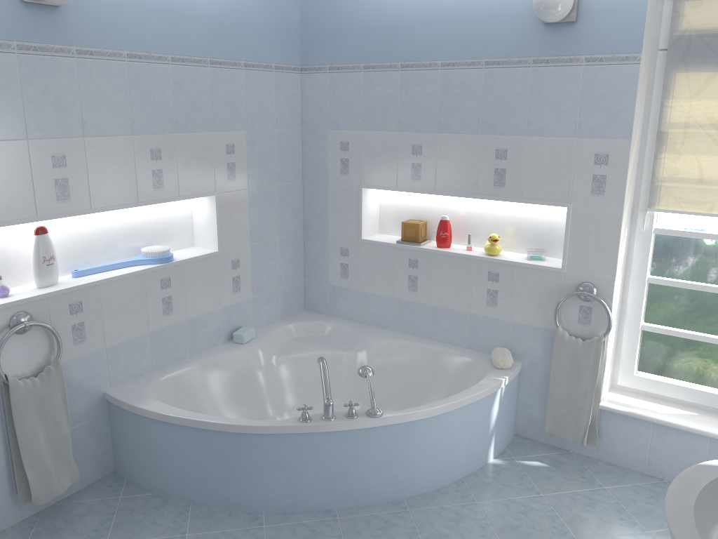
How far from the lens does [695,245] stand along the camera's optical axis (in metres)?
3.02

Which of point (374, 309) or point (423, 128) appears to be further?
point (374, 309)

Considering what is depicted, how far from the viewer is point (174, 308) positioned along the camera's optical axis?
3.33 m

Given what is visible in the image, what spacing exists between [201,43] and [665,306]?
2.73m

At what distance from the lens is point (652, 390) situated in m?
3.26

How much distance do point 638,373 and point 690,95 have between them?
4.65ft

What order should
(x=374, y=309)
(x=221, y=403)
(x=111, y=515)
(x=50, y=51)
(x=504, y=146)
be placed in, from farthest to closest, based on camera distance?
(x=374, y=309)
(x=221, y=403)
(x=504, y=146)
(x=111, y=515)
(x=50, y=51)

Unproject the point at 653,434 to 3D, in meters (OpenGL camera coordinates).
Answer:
(1.47, -0.82, -3.11)

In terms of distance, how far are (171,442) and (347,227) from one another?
1696 millimetres

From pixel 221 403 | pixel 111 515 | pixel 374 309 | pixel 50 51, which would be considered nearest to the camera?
pixel 50 51

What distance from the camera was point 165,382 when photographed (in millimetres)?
3230

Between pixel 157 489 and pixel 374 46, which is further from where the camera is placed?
pixel 374 46

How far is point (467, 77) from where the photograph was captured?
10.8 feet

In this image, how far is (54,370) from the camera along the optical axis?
2746 millimetres

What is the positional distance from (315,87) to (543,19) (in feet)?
4.90

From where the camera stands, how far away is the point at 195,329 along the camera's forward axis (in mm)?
3482

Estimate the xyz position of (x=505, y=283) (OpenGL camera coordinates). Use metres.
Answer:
(0.80, -0.07, -3.40)

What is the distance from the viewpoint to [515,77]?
10.3 feet

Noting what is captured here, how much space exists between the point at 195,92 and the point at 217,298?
1143 millimetres

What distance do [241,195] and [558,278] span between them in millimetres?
1825

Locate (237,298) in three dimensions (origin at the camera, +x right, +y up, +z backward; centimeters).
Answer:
(-73, -17, -372)

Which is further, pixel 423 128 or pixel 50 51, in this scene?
pixel 423 128

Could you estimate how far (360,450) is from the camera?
2.83 m
